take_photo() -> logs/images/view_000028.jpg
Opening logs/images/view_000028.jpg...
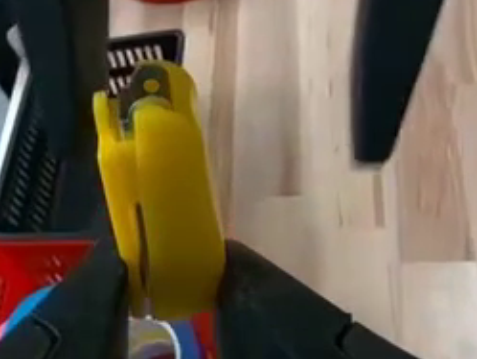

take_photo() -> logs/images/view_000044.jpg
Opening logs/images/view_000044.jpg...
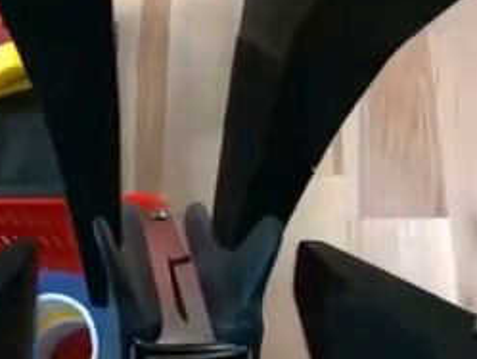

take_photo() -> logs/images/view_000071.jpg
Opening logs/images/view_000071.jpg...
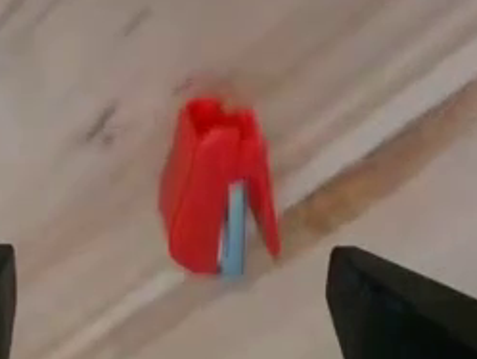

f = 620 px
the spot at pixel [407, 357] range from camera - 3.4 in.
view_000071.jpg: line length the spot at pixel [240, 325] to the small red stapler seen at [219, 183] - 2.6 in.
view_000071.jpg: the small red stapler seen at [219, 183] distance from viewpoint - 5.3 in.
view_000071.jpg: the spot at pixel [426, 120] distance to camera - 6.2 in.
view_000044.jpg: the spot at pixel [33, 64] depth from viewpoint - 3.6 in.
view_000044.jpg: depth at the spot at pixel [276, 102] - 3.9 in.
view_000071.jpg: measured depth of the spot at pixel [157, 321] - 7.0 in.
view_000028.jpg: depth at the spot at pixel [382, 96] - 3.4 in.
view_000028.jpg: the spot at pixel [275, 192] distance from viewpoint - 16.0 in.
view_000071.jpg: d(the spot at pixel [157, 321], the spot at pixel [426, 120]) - 3.5 in.
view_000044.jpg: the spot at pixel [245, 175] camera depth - 4.2 in.
